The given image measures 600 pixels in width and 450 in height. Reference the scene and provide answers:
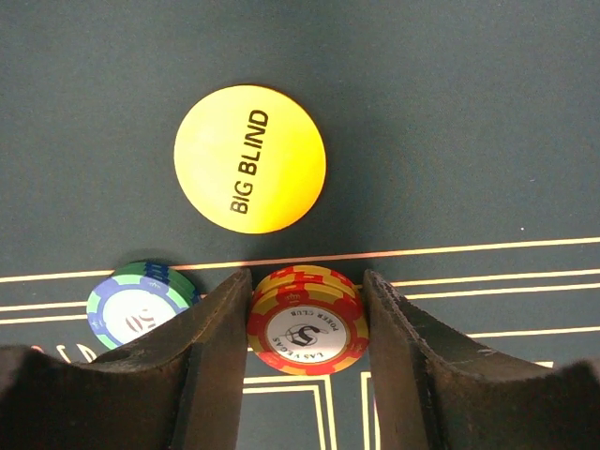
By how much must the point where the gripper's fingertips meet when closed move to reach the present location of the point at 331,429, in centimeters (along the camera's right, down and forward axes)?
(1.2, 6.5, 3.6)

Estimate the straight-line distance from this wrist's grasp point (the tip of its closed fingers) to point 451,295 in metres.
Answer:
0.055

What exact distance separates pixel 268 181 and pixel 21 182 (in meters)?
0.085

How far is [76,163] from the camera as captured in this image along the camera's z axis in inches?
5.34

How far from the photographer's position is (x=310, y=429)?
0.603 ft

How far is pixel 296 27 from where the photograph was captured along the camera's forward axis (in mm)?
116

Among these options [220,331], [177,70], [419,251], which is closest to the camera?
[220,331]

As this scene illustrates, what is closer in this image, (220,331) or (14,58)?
(220,331)

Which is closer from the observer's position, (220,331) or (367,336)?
(220,331)

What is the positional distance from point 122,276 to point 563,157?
0.152 metres

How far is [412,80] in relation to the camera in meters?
0.120

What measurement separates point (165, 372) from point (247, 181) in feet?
0.260

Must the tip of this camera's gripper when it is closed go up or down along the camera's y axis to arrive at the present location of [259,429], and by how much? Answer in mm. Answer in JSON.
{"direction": "down", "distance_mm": 66}

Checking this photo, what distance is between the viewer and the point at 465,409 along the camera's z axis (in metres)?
0.051

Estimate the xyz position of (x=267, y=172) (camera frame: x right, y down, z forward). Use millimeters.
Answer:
(-10, -16, 130)

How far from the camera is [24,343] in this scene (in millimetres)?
169

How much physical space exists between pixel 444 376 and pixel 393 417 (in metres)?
0.043

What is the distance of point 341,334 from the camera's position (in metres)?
0.134

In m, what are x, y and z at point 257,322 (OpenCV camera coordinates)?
(-0.014, 0.032, 0.134)

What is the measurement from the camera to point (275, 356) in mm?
139

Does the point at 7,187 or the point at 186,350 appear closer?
the point at 186,350

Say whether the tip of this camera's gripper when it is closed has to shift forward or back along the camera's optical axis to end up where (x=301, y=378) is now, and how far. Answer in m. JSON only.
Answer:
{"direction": "forward", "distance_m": 0.023}

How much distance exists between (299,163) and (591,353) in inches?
5.58

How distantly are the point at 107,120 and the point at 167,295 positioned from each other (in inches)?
2.41

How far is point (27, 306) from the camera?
6.35 inches

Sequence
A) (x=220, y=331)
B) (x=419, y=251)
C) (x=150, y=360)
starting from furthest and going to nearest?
1. (x=419, y=251)
2. (x=220, y=331)
3. (x=150, y=360)

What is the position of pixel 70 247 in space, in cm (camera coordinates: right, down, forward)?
(-8.3, 0.8, 14.9)
